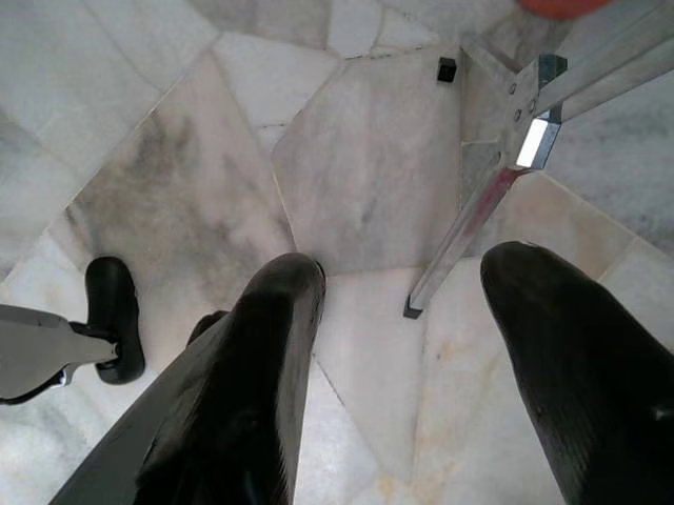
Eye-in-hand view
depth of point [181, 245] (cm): 64.1
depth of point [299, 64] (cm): 61.5
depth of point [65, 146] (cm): 63.3
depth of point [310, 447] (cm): 66.4
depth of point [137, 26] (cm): 61.7
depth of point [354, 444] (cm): 66.2
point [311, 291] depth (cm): 9.5
